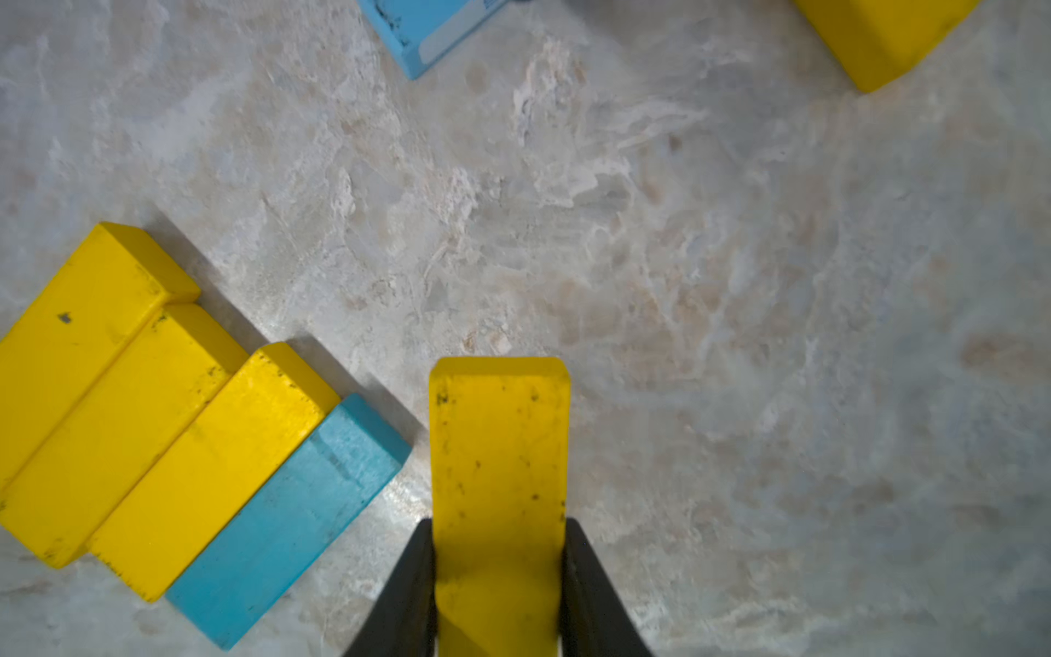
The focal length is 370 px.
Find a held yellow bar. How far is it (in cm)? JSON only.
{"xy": [499, 444], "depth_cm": 7.5}
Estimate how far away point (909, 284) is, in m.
0.132
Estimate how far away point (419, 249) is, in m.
0.130
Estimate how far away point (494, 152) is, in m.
0.128
